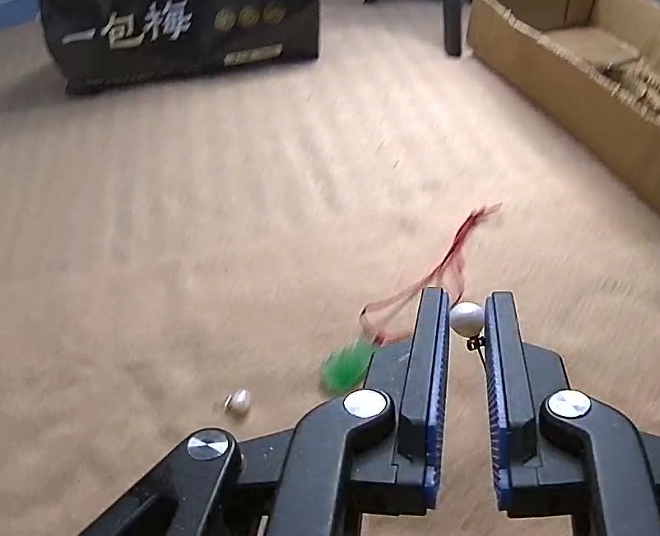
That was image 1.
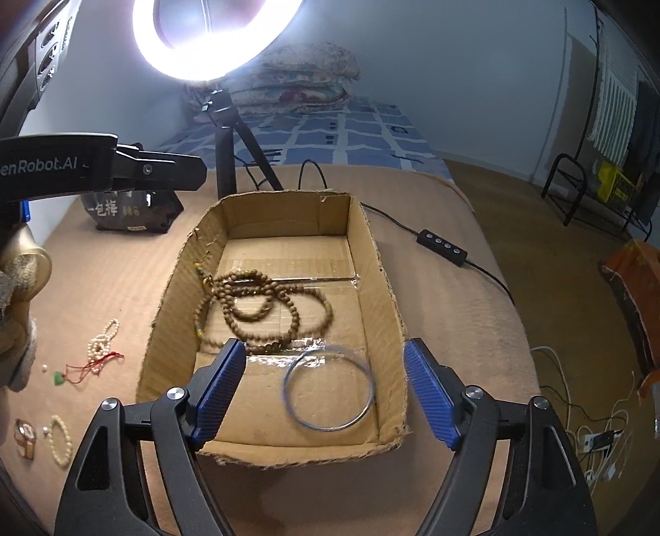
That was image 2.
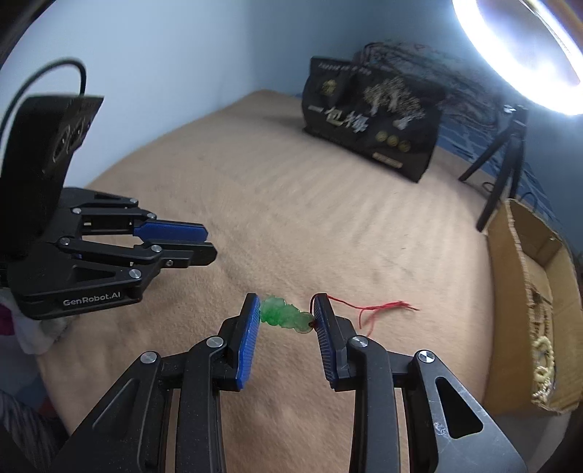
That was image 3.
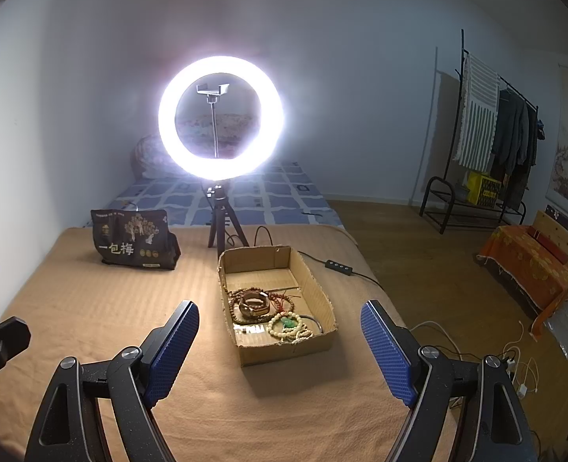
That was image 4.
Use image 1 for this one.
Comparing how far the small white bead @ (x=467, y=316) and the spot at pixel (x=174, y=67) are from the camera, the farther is the spot at pixel (x=174, y=67).
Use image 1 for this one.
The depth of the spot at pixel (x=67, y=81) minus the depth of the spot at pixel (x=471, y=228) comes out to 10 centimetres.
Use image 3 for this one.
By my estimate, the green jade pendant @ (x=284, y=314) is 12 centimetres from the camera.
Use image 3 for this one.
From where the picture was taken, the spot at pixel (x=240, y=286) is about 18 centimetres away.
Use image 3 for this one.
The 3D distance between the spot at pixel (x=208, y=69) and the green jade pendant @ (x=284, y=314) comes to 56 centimetres.
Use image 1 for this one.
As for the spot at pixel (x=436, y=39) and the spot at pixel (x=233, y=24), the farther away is the spot at pixel (x=436, y=39).
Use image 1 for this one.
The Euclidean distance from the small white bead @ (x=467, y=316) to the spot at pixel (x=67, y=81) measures 41 centimetres.
